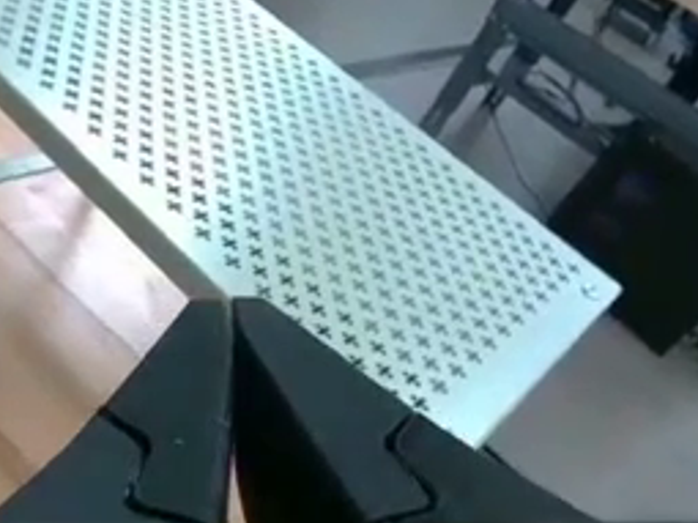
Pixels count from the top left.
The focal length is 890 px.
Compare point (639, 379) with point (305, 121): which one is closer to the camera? Point (305, 121).
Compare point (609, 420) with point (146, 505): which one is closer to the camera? Point (146, 505).
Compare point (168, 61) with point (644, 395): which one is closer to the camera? Point (168, 61).
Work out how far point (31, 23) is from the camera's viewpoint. 0.383 m.
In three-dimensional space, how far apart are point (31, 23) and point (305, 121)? 0.143 m.
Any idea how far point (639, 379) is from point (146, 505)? 2.794 m.
